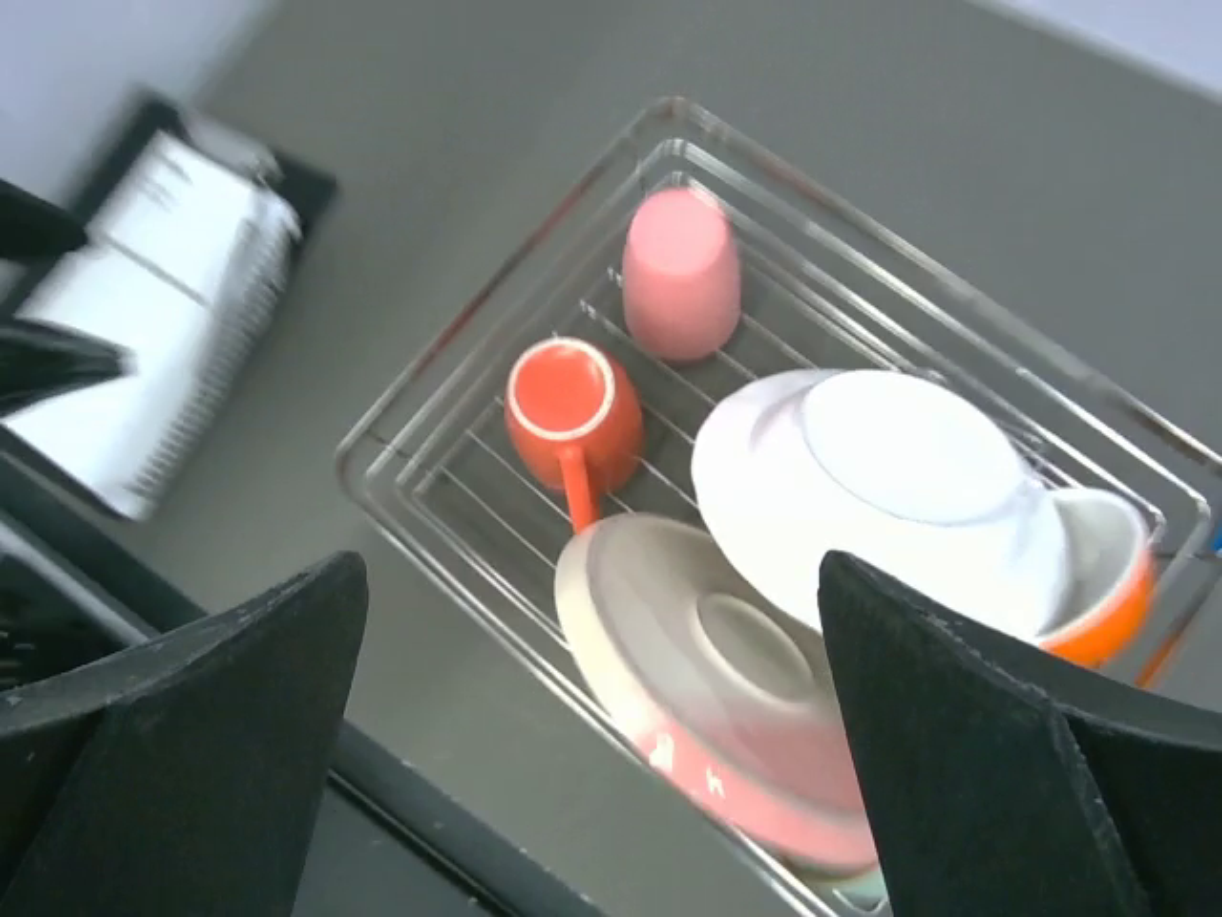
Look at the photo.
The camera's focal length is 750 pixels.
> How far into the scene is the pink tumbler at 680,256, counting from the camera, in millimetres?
405 mm.
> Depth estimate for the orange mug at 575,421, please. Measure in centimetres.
39.6 cm.
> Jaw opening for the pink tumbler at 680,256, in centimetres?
6.9 cm.
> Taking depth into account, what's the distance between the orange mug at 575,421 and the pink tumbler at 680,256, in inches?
4.2 in.
